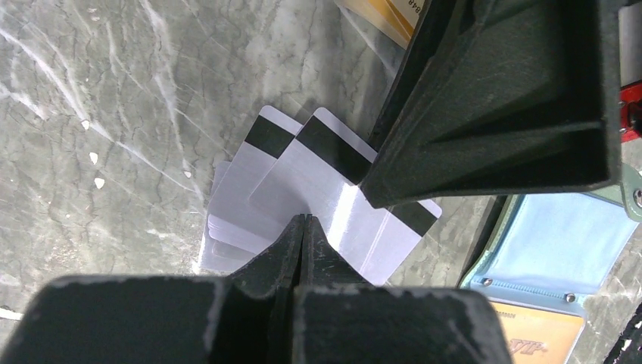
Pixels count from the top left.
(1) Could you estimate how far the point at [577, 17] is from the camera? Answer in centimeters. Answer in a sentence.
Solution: From the viewpoint of this photo, the point at [577, 17] is 7.5 cm away.
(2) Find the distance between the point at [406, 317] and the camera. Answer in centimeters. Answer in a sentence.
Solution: From where the picture was taken, the point at [406, 317] is about 3.2 cm away.
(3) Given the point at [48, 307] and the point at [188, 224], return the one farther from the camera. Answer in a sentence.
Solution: From the camera's viewpoint, the farther of the point at [48, 307] and the point at [188, 224] is the point at [188, 224].
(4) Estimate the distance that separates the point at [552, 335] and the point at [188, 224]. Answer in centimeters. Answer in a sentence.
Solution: Taking depth into account, the point at [552, 335] and the point at [188, 224] are 23.4 cm apart.
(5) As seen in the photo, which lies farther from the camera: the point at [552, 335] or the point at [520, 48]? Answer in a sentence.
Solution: Of the point at [552, 335] and the point at [520, 48], the more remote from the camera is the point at [552, 335].
